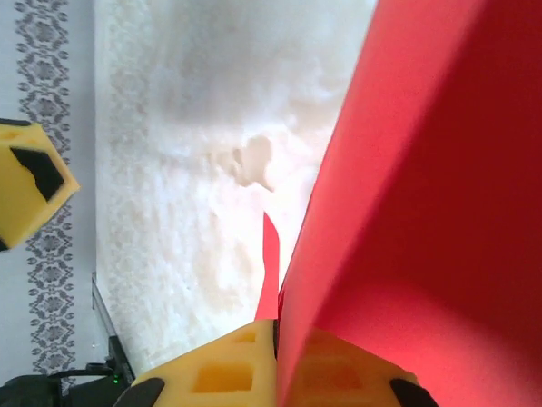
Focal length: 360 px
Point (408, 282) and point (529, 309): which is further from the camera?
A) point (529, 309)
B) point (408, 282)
B) point (408, 282)
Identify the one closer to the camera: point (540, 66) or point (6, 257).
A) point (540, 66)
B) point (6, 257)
A) point (540, 66)
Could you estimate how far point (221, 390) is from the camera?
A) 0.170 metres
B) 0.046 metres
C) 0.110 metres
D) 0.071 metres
D) 0.071 metres
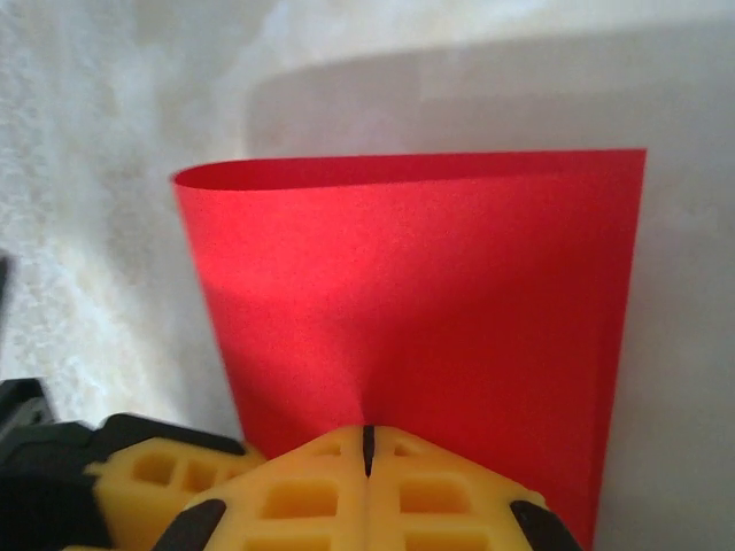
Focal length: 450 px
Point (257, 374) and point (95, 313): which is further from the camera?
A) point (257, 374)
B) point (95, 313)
B) point (95, 313)
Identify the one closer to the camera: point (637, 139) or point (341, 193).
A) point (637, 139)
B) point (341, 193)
A) point (637, 139)
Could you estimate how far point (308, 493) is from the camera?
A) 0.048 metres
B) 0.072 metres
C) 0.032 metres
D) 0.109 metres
B) 0.072 metres
